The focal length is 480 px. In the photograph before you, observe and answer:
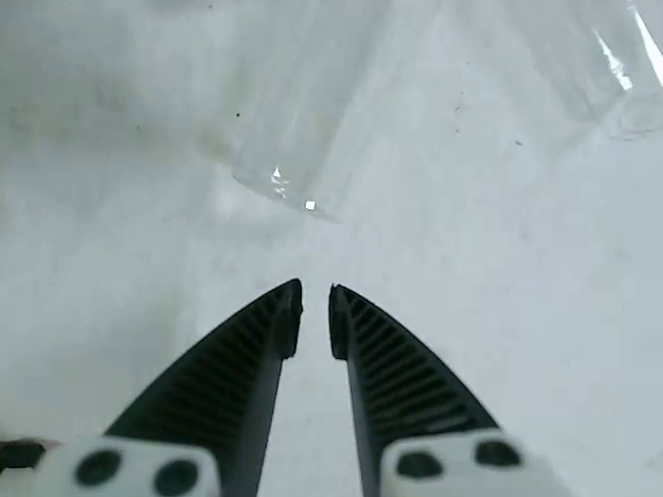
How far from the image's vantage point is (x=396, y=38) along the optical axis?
0.619 feet

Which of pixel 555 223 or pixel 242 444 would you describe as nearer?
pixel 242 444

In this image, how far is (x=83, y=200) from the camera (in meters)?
0.175

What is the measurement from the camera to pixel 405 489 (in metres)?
0.071

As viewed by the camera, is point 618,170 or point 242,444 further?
point 618,170

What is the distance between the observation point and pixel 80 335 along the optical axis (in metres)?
0.185

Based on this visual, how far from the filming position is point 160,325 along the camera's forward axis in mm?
192

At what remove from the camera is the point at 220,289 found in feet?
0.639

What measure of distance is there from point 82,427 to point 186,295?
0.220ft

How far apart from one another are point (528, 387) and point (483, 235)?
0.087m

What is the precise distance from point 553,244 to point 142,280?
18.4cm

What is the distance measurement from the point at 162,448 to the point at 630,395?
0.889ft

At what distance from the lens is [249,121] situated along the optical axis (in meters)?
0.183

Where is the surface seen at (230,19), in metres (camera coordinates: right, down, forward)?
(-0.036, -0.082, 0.174)

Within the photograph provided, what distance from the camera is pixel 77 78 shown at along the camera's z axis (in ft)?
0.548

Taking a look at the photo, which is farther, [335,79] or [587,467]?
[587,467]

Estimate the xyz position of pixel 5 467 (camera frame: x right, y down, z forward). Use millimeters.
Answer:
(-124, 83, 183)
